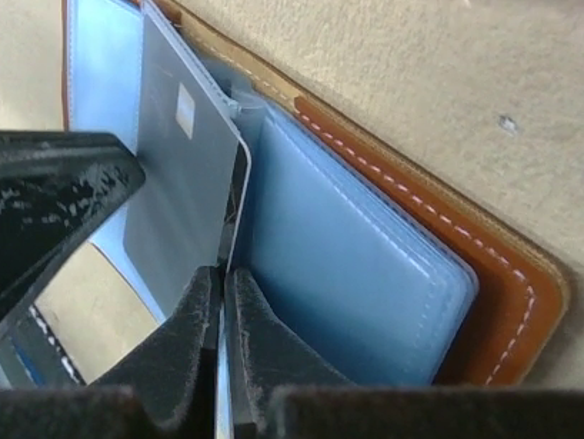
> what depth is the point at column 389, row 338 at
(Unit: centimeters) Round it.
11
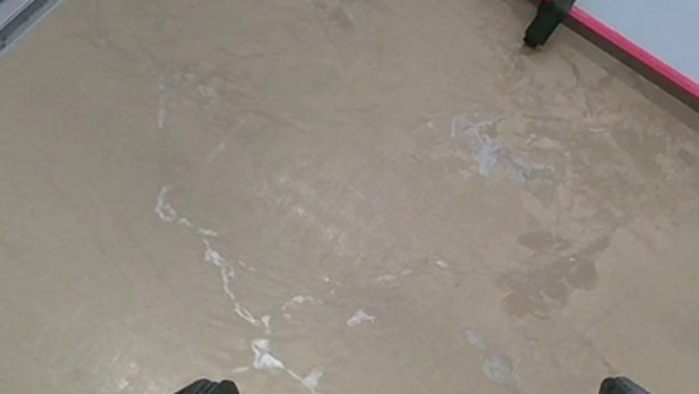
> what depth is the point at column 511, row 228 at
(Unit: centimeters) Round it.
39
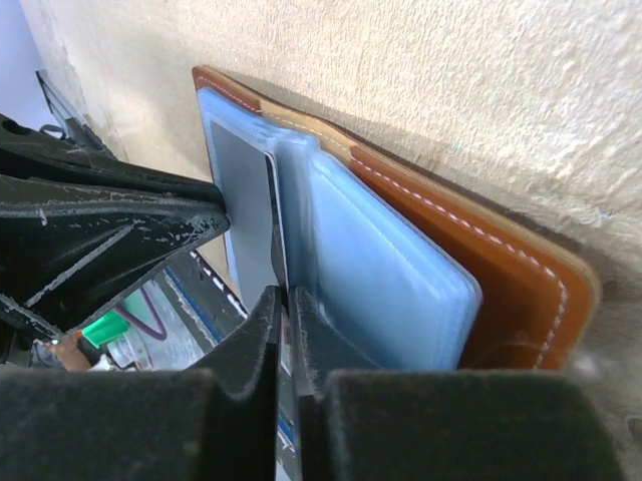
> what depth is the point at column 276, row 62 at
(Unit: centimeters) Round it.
13
